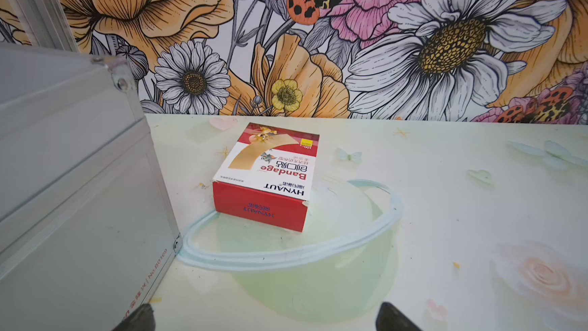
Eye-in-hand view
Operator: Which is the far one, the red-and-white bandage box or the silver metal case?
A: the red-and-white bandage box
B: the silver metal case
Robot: A
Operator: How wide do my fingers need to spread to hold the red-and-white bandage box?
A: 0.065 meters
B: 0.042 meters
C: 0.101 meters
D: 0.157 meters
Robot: C
